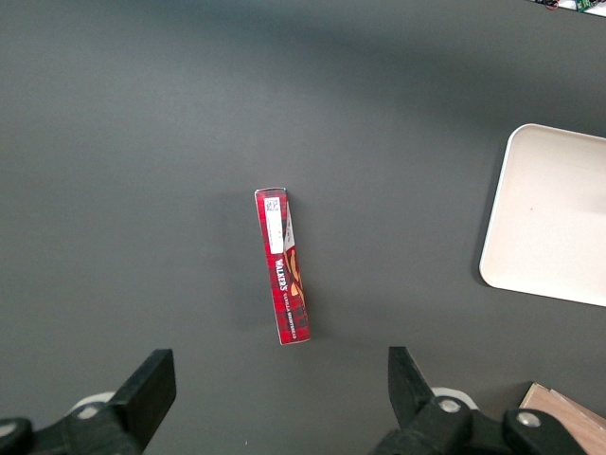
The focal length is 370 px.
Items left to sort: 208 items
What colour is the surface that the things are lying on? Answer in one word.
Grey
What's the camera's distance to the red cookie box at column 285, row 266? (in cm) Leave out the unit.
49.0
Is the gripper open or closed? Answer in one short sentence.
The gripper is open.
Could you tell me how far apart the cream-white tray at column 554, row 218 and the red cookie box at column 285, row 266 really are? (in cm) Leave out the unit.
44.9
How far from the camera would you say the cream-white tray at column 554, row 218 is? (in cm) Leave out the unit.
59.3
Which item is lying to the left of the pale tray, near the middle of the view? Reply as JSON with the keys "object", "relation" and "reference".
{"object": "red box", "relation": "left of", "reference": "pale tray"}
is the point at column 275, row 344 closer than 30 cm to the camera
no
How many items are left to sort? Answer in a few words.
208 items left
